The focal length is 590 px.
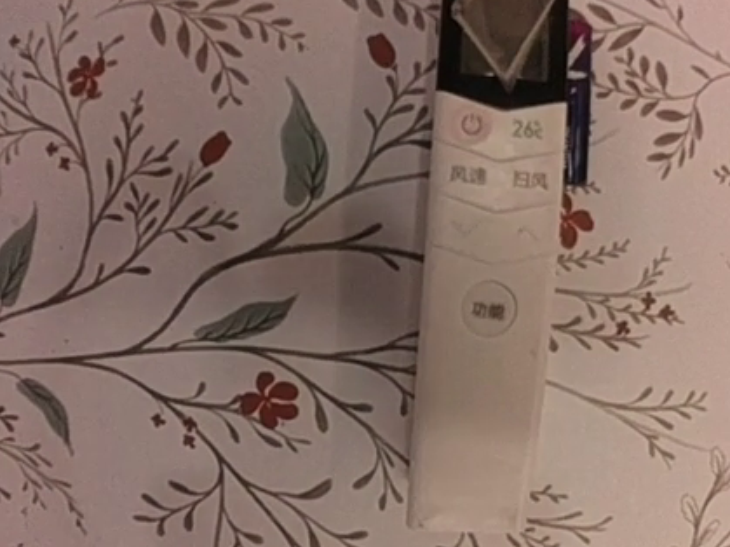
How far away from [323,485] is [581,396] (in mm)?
74

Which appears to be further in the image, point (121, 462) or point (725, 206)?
point (121, 462)

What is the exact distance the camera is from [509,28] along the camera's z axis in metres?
0.118

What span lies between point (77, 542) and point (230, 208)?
121 millimetres

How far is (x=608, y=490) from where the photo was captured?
0.491 ft

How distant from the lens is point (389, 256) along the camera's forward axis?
0.150 meters

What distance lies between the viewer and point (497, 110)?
4.71 inches

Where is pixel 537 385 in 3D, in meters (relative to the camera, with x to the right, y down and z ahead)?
(0.038, 0.025, 0.125)

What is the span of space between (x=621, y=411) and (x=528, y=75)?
92mm

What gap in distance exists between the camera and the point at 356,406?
0.505ft

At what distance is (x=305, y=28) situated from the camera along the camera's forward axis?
147 millimetres

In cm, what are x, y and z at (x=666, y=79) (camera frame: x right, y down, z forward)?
(8.0, -5.3, 13.9)

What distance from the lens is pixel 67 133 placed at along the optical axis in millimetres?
156

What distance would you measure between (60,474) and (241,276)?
0.090 meters

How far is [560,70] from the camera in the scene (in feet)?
0.387

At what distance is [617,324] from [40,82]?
0.587 feet

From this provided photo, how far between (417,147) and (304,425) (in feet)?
0.259

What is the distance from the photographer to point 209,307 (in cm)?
15.6

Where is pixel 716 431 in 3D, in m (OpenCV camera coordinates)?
(0.100, 0.045, 0.145)

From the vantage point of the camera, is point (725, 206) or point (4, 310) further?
point (4, 310)
